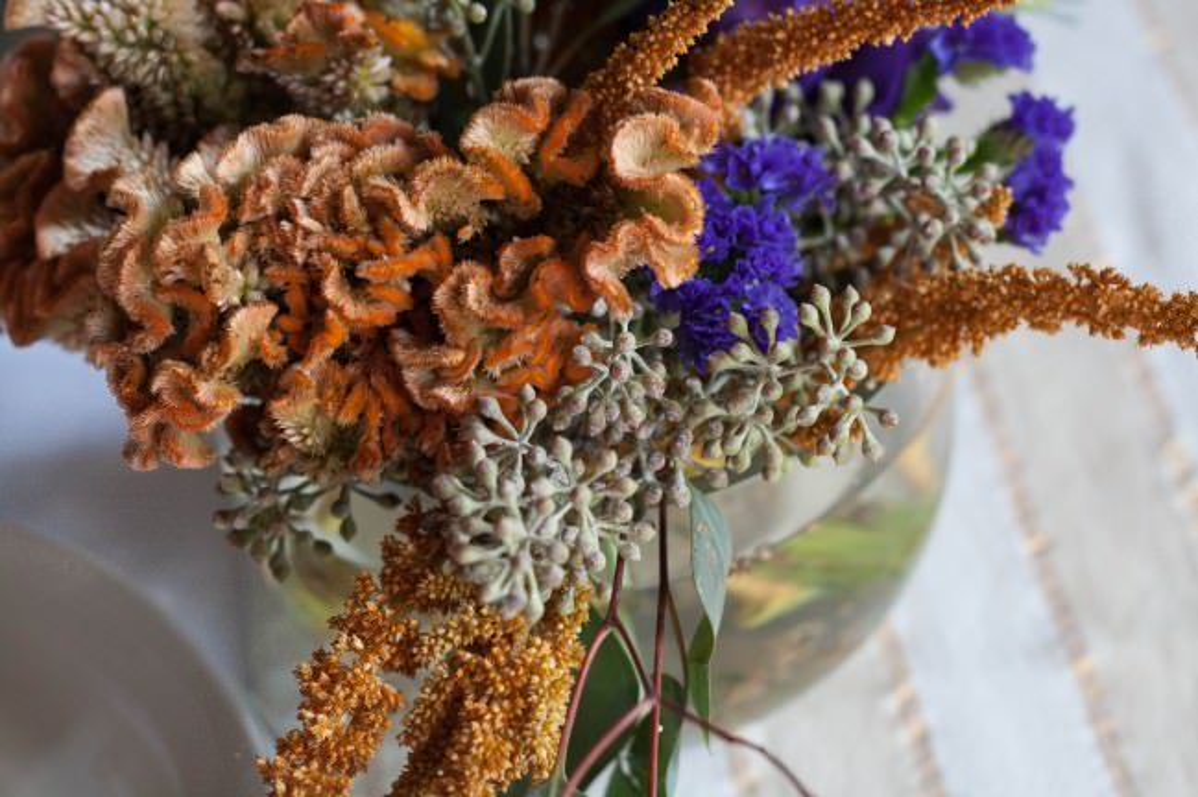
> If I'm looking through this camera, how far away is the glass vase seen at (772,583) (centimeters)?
About 46.5 cm.
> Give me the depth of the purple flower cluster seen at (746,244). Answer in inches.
About 15.4 in from the camera.
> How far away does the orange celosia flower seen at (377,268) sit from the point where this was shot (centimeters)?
Somewhere near 36.3 cm.
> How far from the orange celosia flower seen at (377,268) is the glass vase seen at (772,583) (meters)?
0.143 m
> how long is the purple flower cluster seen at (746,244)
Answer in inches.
1.8 in end to end.
